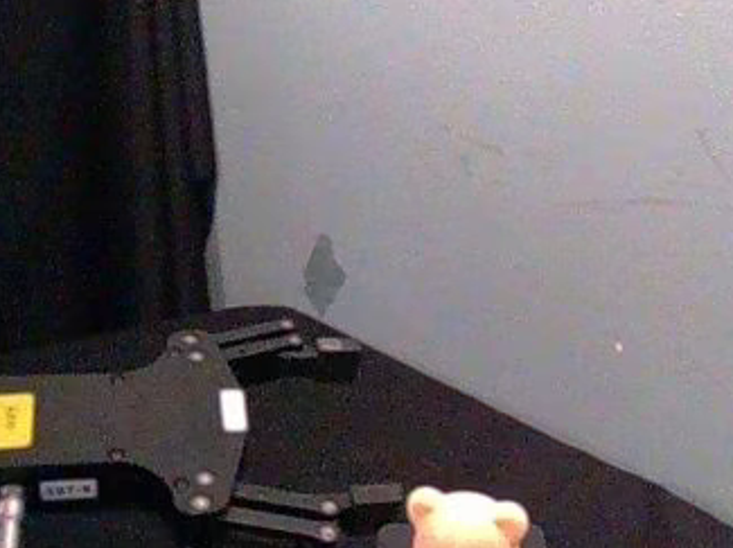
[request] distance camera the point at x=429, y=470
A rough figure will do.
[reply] 546 mm
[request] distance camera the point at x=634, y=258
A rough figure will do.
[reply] 510 mm
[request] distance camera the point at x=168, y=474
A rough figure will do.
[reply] 294 mm
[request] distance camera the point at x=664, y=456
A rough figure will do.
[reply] 516 mm
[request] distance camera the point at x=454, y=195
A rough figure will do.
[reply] 633 mm
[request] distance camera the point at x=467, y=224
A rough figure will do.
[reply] 626 mm
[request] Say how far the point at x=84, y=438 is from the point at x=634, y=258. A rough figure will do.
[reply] 332 mm
